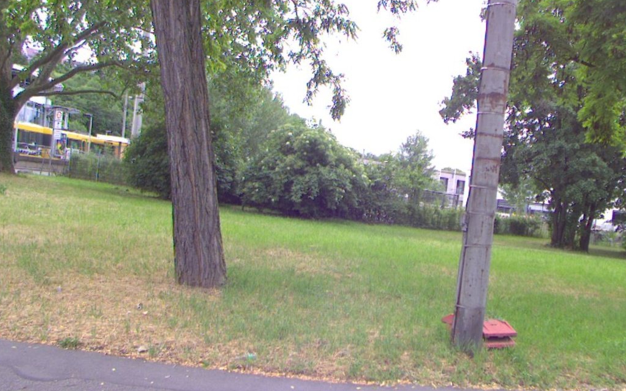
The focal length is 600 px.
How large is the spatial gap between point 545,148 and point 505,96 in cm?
1894

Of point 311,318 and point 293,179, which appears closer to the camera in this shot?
point 311,318

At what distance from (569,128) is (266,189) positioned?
1264 centimetres

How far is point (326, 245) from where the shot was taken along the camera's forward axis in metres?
13.1

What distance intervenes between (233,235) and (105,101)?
21.1m

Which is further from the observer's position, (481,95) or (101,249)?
(101,249)

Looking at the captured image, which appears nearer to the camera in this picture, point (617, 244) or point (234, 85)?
point (234, 85)

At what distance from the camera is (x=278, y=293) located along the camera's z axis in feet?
24.6

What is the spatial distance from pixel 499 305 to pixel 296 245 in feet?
18.4

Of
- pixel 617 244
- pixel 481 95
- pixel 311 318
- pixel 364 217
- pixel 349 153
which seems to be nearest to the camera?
pixel 481 95

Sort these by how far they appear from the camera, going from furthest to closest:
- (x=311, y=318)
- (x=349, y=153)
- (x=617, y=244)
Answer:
(x=617, y=244) > (x=349, y=153) > (x=311, y=318)

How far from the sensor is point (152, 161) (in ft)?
87.0

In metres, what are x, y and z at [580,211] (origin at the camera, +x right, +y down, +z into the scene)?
(12.69, 0.72, 27.66)

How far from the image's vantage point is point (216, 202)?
722cm

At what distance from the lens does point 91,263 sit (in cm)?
806

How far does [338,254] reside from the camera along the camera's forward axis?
12.3 meters

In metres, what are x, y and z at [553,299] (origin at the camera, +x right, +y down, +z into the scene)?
(3.78, 1.56, 9.11)

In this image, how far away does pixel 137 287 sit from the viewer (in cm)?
693

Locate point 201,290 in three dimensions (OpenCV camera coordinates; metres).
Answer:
(-1.29, 1.07, 7.03)

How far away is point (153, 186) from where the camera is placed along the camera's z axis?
91.2 ft

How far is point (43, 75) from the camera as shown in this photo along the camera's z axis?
26.8m

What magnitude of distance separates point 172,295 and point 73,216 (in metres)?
7.70

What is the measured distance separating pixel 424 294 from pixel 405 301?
766 mm
